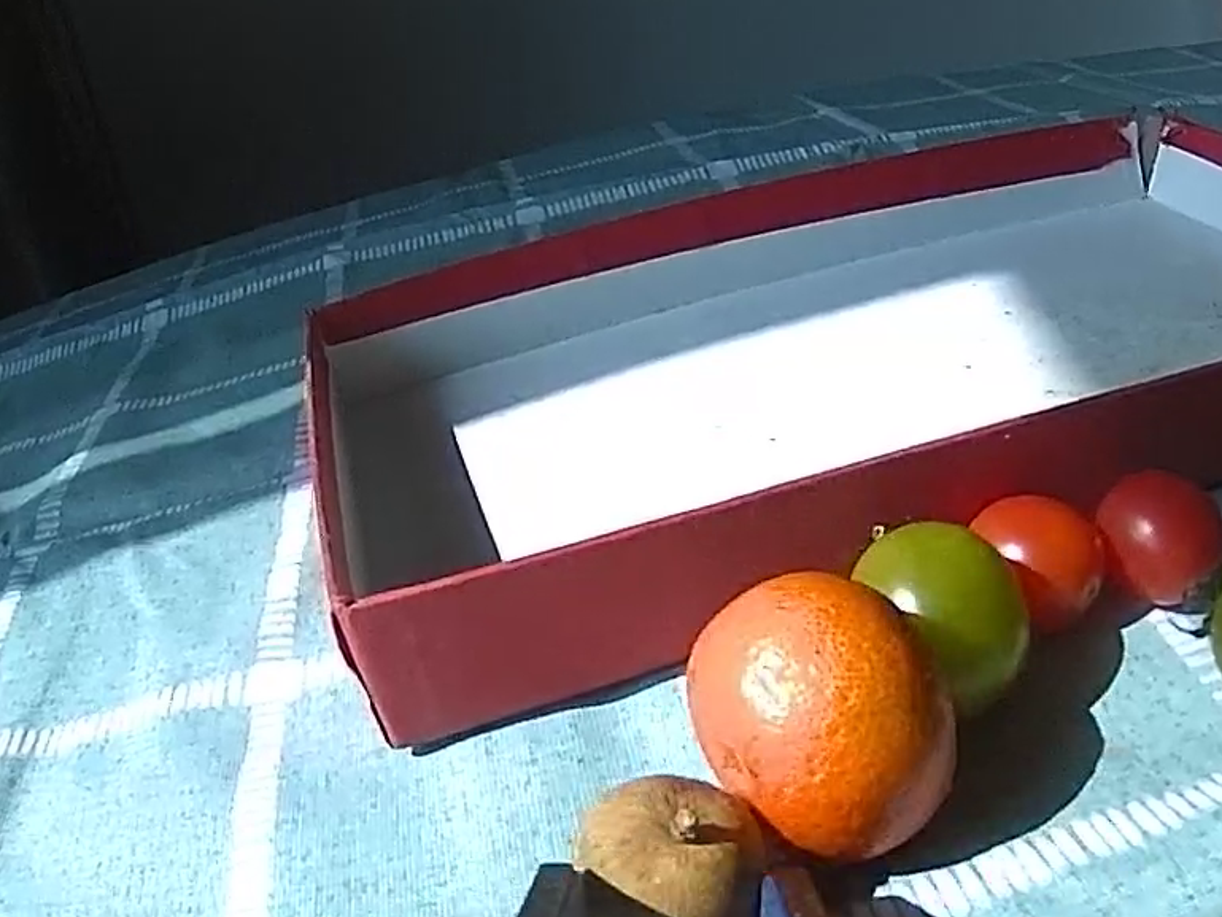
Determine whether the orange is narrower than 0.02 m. no
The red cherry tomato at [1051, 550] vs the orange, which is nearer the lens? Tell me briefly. The orange is closest.
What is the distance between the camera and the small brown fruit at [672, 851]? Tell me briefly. It's roughly 0.148 m from the lens.
